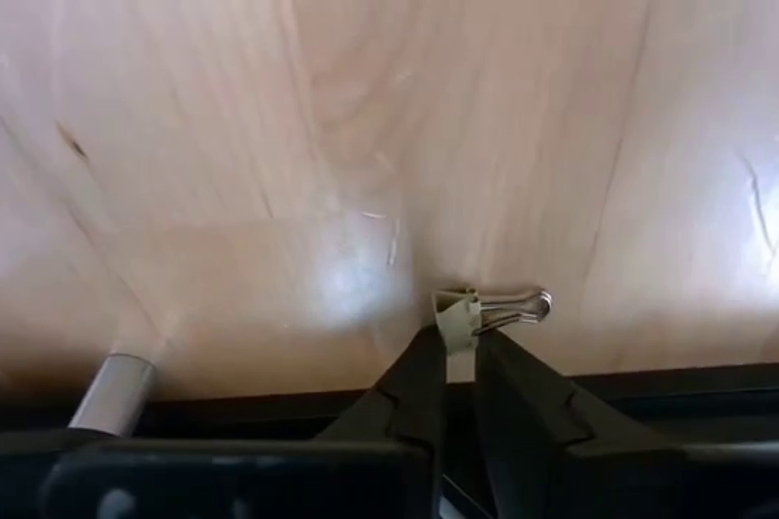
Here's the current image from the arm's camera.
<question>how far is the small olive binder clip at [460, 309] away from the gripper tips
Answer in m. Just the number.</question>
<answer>0.016</answer>
